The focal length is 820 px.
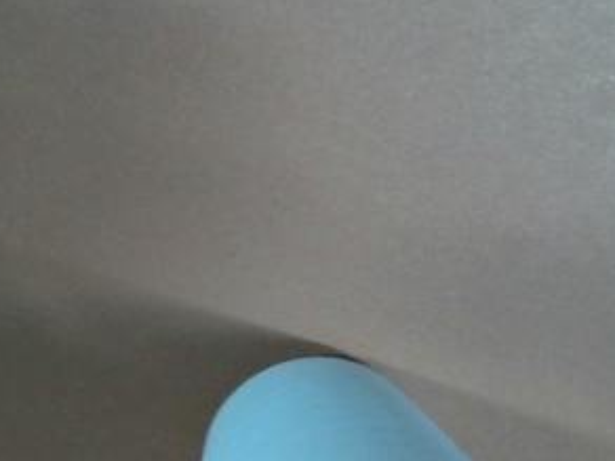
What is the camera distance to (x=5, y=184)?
0.200m

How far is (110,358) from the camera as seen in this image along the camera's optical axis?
0.210 metres

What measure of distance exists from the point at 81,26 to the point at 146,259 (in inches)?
2.26

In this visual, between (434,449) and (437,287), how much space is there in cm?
5.6

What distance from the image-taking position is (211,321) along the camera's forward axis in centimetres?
20.8

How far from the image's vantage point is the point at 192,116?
197mm

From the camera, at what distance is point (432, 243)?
20.5cm

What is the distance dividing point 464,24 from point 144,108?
0.249 feet

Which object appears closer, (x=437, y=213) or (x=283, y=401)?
(x=283, y=401)

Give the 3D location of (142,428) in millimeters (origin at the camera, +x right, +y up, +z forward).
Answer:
(-45, -54, 214)

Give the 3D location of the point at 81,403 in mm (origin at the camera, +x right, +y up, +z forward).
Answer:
(-61, -46, 212)

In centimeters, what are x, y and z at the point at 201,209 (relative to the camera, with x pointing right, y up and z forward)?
(-2.6, 0.5, 20.2)

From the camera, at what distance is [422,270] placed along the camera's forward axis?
207 millimetres

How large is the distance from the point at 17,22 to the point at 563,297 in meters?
0.148

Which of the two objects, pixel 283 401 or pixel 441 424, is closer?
pixel 283 401

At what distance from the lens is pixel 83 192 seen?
0.201 meters

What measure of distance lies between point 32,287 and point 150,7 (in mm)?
75

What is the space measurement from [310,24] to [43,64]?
6.3 cm

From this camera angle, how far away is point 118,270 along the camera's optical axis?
0.672 ft

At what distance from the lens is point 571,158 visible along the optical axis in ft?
0.660

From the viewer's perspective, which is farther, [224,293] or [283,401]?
[224,293]
